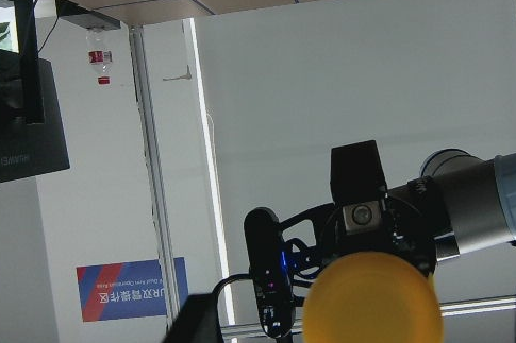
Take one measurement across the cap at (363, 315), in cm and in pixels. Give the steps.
True size ≈ 4.9 cm
Opposite edges: (303, 315), (440, 315)
Size in the image = 440 - 303 = 137 px
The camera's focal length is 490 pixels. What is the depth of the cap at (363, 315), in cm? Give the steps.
Distance = focal length × true size / size in the image = 490 × 4.9 / 137 = 17.5 cm
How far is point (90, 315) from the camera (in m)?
2.559
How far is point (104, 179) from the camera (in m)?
2.524
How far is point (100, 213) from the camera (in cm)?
253.3
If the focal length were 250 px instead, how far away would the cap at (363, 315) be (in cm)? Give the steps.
Distance = focal length × true size / size in the image = 250 × 4.9 / 137 = 8.9 cm
